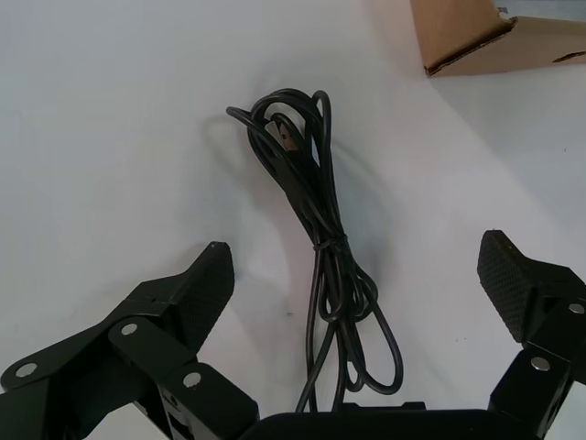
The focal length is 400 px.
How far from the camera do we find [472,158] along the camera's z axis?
22.4 cm

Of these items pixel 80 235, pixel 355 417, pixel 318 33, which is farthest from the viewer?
pixel 318 33

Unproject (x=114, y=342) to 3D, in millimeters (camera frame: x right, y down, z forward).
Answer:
(-41, 28, 95)

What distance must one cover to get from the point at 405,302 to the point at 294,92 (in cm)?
11.8

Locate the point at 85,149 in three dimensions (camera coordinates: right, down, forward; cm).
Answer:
(-7.6, -2.6, 15.4)

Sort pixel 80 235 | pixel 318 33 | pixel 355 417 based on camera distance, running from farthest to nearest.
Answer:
pixel 318 33
pixel 80 235
pixel 355 417

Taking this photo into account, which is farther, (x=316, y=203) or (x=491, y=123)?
(x=491, y=123)

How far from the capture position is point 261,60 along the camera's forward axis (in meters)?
0.180

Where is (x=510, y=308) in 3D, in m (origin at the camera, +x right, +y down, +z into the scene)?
(0.070, 0.028, 0.121)

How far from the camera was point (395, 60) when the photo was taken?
0.679 feet

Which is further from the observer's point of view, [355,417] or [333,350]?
[333,350]

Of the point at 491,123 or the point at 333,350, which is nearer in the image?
the point at 333,350

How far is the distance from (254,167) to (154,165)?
1.58 inches

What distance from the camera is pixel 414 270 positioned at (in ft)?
0.677

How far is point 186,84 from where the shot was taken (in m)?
0.168

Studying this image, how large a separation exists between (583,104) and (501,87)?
0.272 feet

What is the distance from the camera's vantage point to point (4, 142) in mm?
146

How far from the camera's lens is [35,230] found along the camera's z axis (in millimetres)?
148

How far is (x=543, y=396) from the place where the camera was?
0.068 m

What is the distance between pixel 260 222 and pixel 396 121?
0.299 feet

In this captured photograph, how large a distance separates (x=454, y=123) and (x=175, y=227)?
160 millimetres

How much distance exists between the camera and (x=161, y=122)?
164 millimetres
